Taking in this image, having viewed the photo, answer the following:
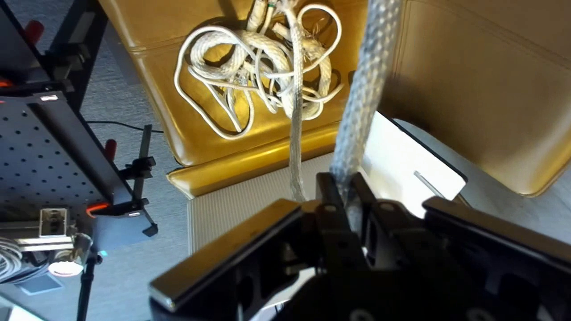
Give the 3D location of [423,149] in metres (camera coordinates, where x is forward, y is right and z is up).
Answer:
(0.468, 0.198, 0.017)

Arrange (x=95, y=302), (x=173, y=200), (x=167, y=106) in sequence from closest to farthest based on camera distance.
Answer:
(x=167, y=106) < (x=173, y=200) < (x=95, y=302)

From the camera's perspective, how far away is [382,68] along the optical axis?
0.466 ft

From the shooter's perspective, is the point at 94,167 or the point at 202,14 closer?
the point at 202,14

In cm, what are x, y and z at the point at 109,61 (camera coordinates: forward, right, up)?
(117.8, -63.0, 35.7)

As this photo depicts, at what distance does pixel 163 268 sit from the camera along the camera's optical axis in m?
2.315

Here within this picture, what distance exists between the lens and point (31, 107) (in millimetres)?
435

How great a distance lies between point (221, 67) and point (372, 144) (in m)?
0.287

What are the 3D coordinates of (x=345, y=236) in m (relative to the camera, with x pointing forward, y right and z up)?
(0.105, 0.020, -0.024)

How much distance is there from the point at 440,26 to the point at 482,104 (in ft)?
0.385

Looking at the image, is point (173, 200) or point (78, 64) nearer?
point (78, 64)

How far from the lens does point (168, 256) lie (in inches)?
87.32

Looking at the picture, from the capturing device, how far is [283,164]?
0.664 metres

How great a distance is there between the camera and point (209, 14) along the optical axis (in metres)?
0.433

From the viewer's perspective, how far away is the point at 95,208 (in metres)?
0.597

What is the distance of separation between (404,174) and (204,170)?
1.169 ft

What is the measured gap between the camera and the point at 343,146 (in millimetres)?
158

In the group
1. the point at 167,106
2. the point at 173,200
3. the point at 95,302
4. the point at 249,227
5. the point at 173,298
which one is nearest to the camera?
the point at 173,298

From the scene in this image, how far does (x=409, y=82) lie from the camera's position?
523 millimetres

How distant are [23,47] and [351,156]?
1.398ft

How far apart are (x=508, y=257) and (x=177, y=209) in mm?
1918

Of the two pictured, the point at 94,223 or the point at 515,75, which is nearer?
the point at 515,75

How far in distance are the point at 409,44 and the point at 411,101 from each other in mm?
90
